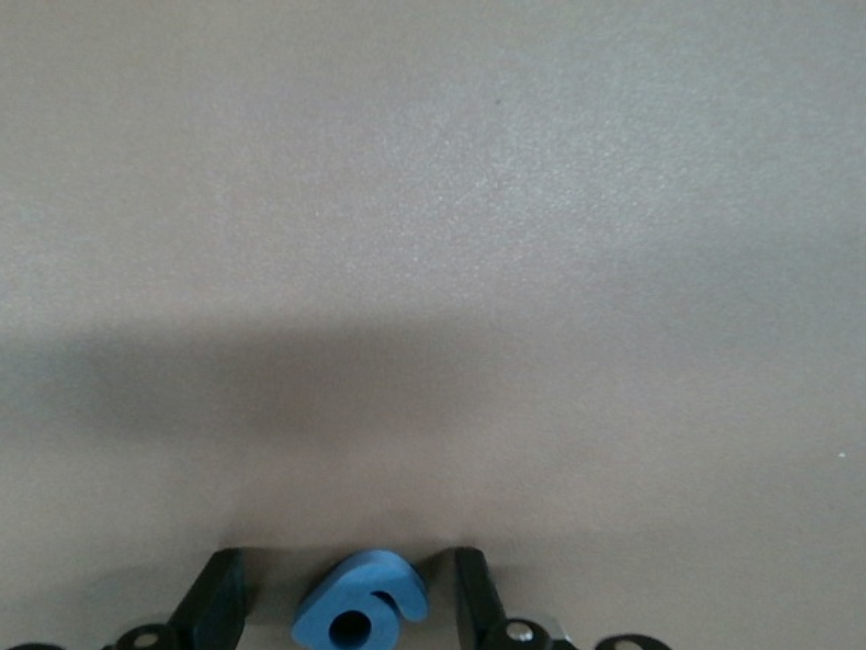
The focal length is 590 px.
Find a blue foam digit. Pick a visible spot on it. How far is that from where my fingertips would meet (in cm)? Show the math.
Where the fingertips would meet: at (347, 578), depth ~ 16.4 cm
Blue foam digit: at (374, 588), depth ~ 14.2 cm
Forward = object depth - fingertip depth = 14.2 - 16.4 = -2.2 cm
Right of the fingertips ~ 0.8 cm
Down from the fingertips ~ -0.5 cm
Distance = sqrt(forward**2 + right**2 + down**2) = sqrt((-2.2)**2 + 0.8**2 + (-0.5)**2) = 2.4 cm
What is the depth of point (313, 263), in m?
0.142
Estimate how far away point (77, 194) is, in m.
0.140
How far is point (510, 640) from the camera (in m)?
0.110
